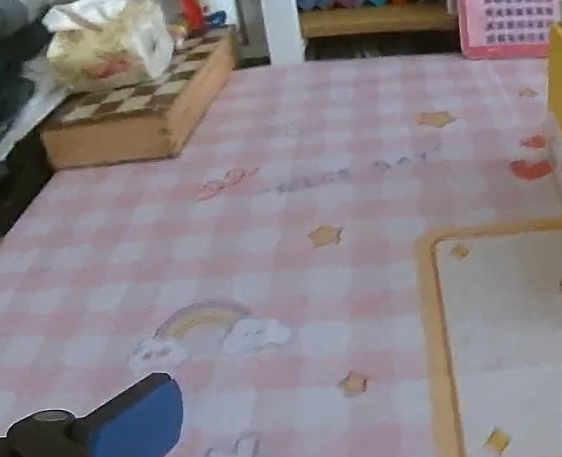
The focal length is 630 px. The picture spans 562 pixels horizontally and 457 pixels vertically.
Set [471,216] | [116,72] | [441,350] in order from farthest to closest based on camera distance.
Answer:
[116,72] → [471,216] → [441,350]

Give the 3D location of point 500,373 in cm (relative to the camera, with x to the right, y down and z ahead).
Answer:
(11.7, 7.9, 31.7)

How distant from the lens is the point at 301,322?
0.38 m

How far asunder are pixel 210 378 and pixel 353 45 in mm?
549

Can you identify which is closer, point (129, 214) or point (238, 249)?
point (238, 249)

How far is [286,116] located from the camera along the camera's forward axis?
2.083 ft

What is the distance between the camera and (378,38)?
0.78 meters

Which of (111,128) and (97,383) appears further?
(111,128)

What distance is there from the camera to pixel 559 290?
359 mm

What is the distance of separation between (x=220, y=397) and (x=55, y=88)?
0.49m

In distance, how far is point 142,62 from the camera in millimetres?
626

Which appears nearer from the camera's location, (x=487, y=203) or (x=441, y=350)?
(x=441, y=350)

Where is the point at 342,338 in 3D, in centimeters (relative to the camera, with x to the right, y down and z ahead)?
(3.5, 6.4, 36.3)

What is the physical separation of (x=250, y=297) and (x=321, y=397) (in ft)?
0.33

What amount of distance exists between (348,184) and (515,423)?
262mm

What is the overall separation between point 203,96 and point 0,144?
0.753ft

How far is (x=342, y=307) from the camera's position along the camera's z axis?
0.39 metres

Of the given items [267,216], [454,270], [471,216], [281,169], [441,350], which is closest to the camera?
[441,350]

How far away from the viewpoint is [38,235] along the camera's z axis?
1.733ft

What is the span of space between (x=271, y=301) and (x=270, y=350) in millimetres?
44

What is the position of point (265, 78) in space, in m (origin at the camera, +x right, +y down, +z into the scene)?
(-0.021, -0.178, 0.735)

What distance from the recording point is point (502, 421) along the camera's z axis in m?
0.29

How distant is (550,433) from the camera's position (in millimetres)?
278
